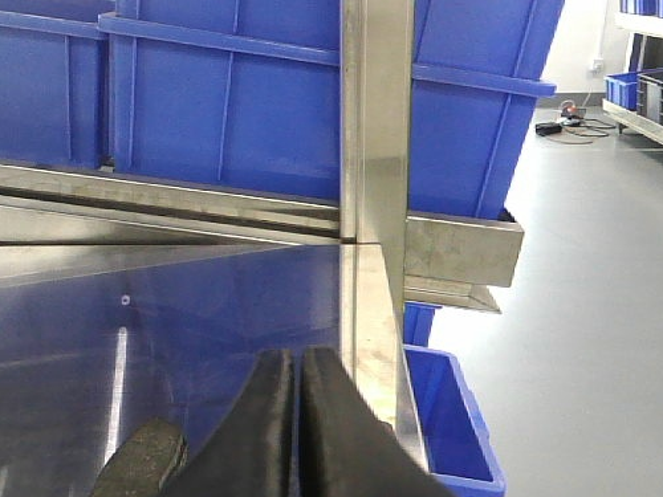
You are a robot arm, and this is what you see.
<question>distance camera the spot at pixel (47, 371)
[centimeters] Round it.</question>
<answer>Roughly 43 centimeters.</answer>
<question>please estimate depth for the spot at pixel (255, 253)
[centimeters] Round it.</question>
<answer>Its depth is about 62 centimeters.</answer>
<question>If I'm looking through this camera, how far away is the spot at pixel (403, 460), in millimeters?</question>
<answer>About 84 millimeters from the camera.</answer>
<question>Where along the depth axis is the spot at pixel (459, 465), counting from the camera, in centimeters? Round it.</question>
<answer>112 centimeters, roughly.</answer>
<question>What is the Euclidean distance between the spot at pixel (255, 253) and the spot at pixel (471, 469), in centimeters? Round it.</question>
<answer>About 64 centimeters.</answer>
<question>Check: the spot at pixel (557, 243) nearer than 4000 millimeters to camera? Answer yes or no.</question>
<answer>yes</answer>
